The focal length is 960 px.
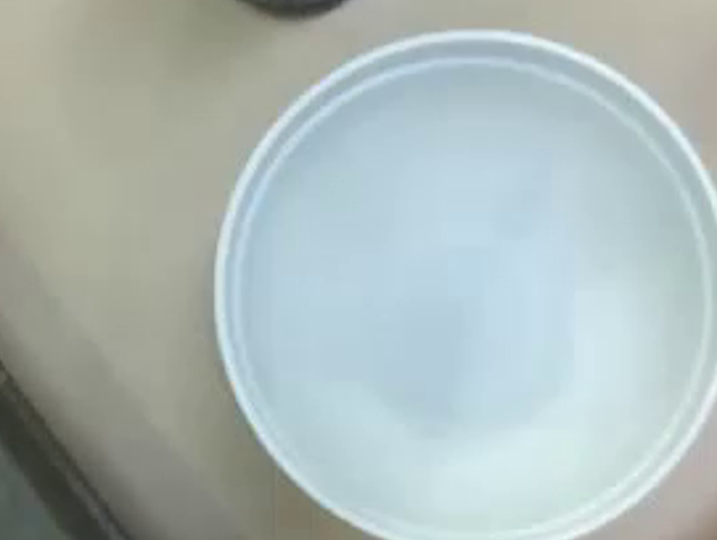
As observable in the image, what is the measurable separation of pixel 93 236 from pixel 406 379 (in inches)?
3.55

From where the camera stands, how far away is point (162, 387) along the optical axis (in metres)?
0.241

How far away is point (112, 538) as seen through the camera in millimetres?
229

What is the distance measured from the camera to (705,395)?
197mm

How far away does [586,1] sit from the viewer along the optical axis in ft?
0.859

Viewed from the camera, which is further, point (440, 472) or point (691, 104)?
point (691, 104)

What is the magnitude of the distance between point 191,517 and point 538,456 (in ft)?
0.290

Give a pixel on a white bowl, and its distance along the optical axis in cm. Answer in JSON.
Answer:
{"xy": [477, 292], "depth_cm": 24.7}

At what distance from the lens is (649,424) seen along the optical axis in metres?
0.218

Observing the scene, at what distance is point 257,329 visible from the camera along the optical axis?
8.38 inches

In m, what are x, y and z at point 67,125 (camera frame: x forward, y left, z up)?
(0.253, 0.079, 0.040)

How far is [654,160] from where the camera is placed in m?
0.214

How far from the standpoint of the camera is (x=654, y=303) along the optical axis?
0.776 feet

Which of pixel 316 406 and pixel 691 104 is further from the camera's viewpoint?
pixel 691 104

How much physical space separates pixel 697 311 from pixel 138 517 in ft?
0.477

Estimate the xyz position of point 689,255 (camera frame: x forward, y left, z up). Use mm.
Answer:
(216, -78, 3)

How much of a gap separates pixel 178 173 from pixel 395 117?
0.065 metres
